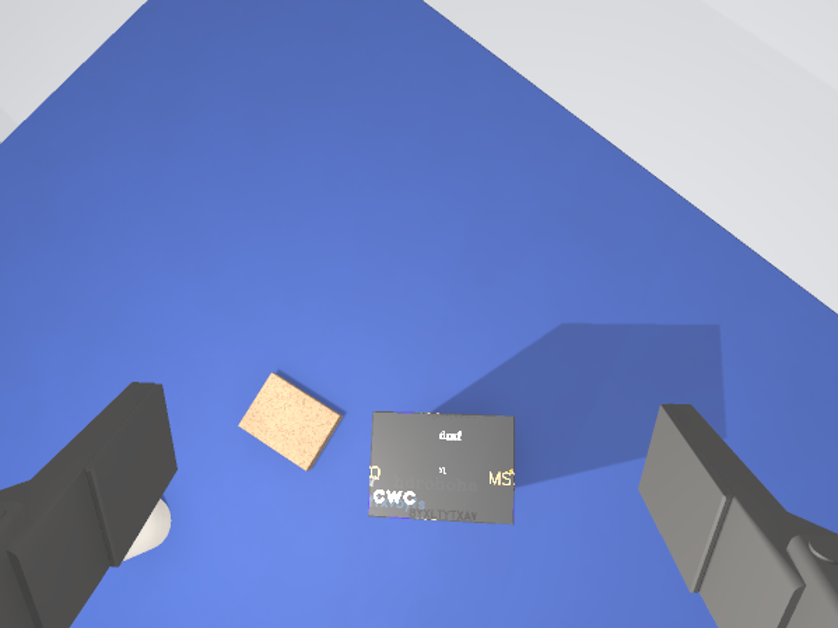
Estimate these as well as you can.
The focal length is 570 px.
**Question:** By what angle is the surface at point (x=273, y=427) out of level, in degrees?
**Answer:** 0

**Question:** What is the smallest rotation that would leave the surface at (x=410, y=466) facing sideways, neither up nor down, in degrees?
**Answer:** 90

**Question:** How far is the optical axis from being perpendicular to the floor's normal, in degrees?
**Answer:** 76

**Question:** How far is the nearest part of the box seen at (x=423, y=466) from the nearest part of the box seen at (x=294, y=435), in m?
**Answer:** 0.073

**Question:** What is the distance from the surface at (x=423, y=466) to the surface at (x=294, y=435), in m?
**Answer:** 0.260

